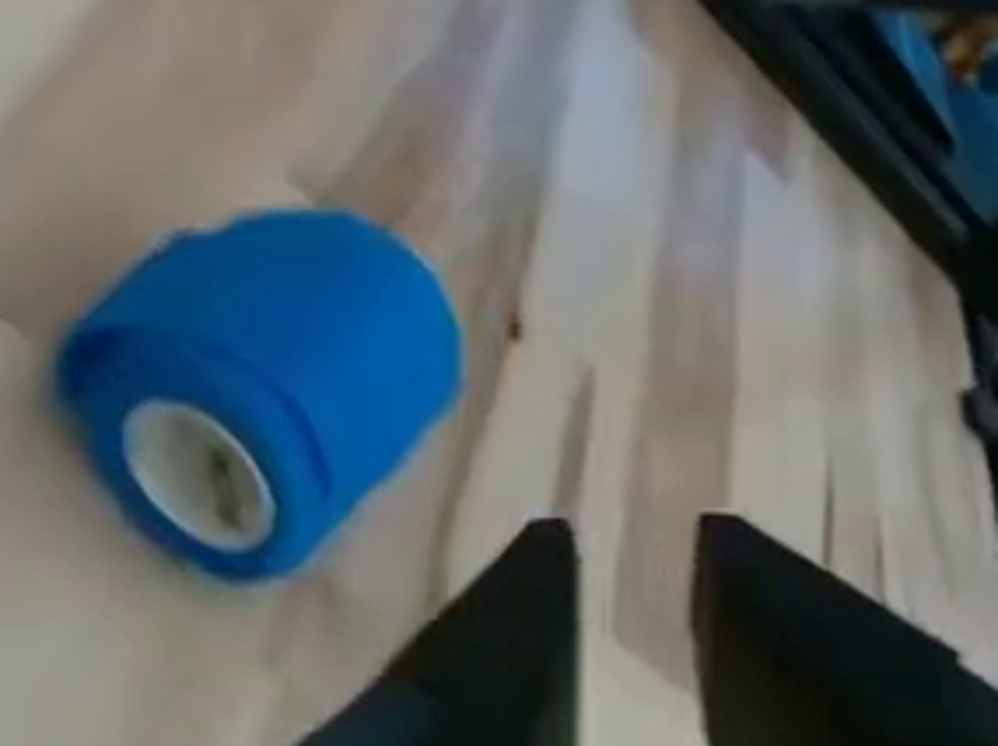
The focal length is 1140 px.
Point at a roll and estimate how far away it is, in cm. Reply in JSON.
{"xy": [264, 355], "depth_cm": 18.6}
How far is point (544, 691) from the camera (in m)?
0.069
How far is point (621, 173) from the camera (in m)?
0.404
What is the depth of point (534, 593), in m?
0.084
